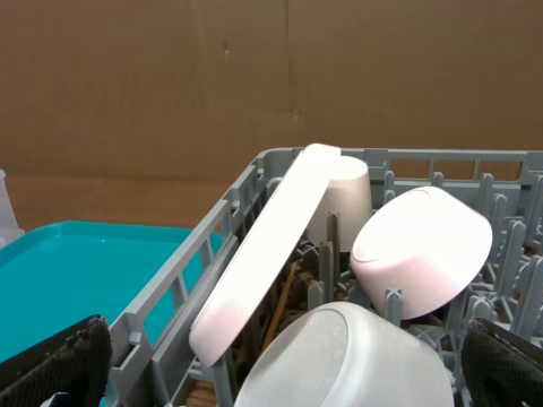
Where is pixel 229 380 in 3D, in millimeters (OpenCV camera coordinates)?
(-30, 126, 263)

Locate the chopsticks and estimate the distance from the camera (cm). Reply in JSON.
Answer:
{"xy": [276, 317], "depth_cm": 32.7}

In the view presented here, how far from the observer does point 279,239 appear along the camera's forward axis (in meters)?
0.203

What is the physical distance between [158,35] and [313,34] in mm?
250

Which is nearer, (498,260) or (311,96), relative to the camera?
(498,260)

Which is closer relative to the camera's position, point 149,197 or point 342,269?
point 342,269

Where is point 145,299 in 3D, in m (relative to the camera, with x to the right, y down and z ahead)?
(-0.081, 0.061, 0.238)

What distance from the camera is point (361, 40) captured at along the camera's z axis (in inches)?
20.41

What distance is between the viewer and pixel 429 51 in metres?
0.502

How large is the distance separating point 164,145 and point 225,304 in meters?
0.539

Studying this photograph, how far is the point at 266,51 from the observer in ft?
1.834

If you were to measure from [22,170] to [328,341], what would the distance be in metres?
0.876

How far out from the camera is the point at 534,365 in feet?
0.219

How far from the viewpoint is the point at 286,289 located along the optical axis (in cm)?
35.6

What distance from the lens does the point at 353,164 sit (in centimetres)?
37.5

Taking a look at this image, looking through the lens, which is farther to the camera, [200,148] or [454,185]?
[200,148]

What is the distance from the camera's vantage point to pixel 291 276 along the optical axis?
1.231 feet

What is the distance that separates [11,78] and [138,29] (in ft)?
1.024
